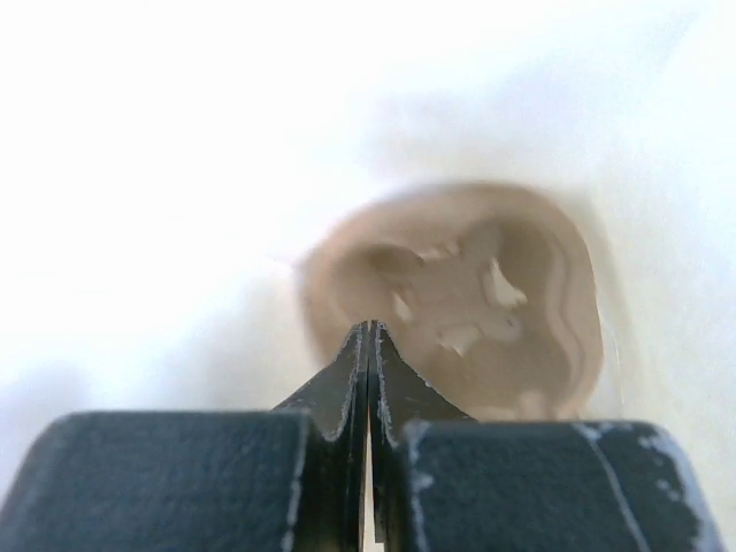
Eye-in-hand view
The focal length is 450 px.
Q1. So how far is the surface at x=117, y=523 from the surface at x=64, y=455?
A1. roughly 0.007 m

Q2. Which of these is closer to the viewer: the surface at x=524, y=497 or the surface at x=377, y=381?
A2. It looks like the surface at x=524, y=497 is nearer.

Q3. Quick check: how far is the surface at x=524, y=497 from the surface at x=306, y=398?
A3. Approximately 0.062 m.

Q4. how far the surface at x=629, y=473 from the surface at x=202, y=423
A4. roughly 0.032 m

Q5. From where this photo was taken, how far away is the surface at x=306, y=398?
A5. It's 0.087 m away.

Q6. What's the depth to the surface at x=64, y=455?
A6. It's roughly 0.032 m from the lens.

